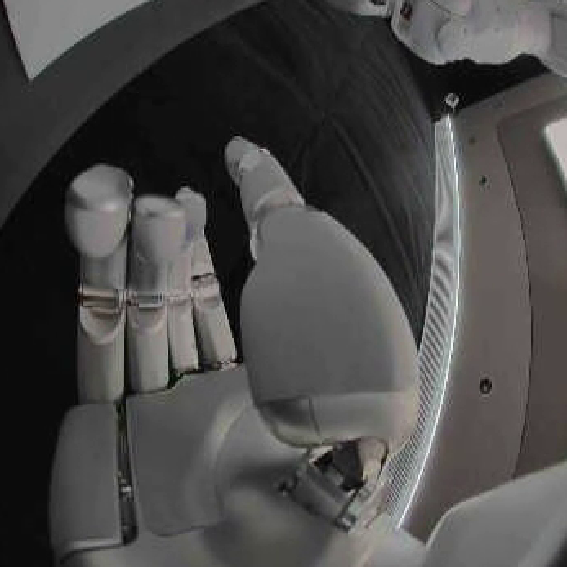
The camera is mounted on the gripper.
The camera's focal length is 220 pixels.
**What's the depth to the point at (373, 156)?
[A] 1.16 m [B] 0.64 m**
A

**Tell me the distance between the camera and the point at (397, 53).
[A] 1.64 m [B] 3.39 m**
A

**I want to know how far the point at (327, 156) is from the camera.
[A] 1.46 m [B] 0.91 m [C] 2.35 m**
B

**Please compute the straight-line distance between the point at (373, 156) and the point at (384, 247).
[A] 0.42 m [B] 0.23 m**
A

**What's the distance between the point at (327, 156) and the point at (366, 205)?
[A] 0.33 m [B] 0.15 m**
A

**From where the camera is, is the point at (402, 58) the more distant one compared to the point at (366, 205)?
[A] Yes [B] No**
A

